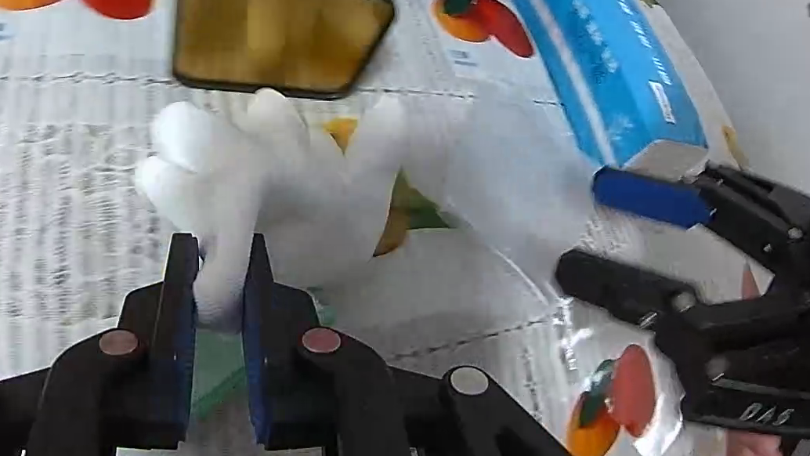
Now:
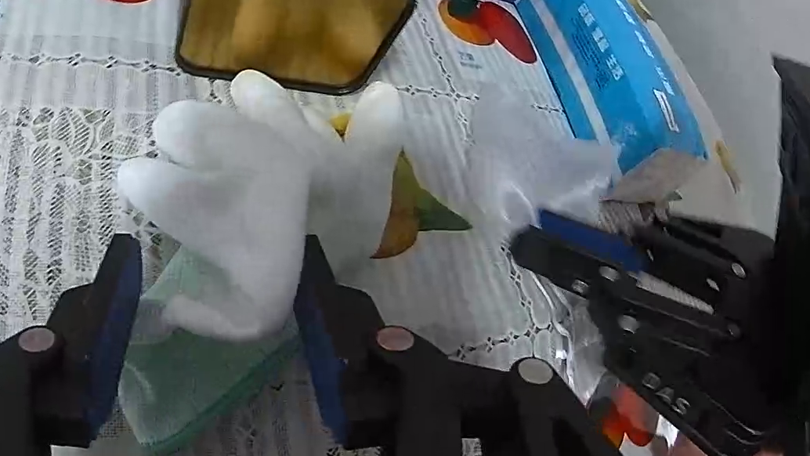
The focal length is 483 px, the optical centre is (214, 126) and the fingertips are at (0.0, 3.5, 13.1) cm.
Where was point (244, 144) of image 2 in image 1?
[235, 155]
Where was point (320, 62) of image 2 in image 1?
[310, 69]
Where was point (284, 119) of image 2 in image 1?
[270, 131]
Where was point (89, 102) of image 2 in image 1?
[92, 117]
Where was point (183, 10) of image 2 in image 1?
[176, 27]
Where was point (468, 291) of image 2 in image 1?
[461, 285]
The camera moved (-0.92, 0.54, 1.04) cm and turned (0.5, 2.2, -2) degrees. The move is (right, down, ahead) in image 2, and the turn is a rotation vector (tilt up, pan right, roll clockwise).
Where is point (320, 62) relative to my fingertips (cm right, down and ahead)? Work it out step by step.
Same point in image 1: (310, 69)
Lens distortion: small
Corrected for the turn = (310, 69) rotated by (-0.5, -2.2, 2) degrees = (293, 77)
Shift in x = 293 - 320 = -27 px
Pixels from centre = 293 - 214 = 79 px
Depth = (focal length * move right - pixels from centre * move ahead) / shift = (483 * (-0.92) - 79 * 1.04) / (-27) = (-444.36 - 82.16) / (-27) = -526.52 / (-27) = 19.5 cm
Right of the camera ≈ 4.4 cm
Down from the camera ≈ -2.7 cm
From the fingertips = (right, down, depth) - fingertips = (4.4, -2.7, 19.5) - (0.0, 3.5, 13.1) = (4.4, -6.2, 6.4) cm
If I closed now, would that point be between the fingertips? no
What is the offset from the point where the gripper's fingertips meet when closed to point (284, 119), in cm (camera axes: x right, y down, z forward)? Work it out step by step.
Same point in image 1: (270, 131)
Lens distortion: small
Corrected for the turn = (270, 131) rotated by (-0.5, -2.2, 2) degrees = (251, 137)
Shift in x = 251 - 284 = -33 px
Pixels from centre = 251 - 214 = 37 px
Depth = (focal length * move right - pixels from centre * move ahead) / shift = (483 * (-0.92) - 37 * 1.04) / (-33) = (-444.36 - 38.48) / (-33) = -482.84 / (-33) = 14.6 cm
Right of the camera = (x - centre x) * depth / focal length = (284 - 214) * 14.6 / 483 = 2.1 cm
Down from the camera = (y - centre y) * depth / focal length = (119 - 126) * 14.6 / 483 = -0.2 cm
From the fingertips = (right, down, depth) - fingertips = (2.1, -0.2, 14.6) - (0.0, 3.5, 13.1) = (2.1, -3.7, 1.5) cm
If I closed now, would that point be between the fingertips? no
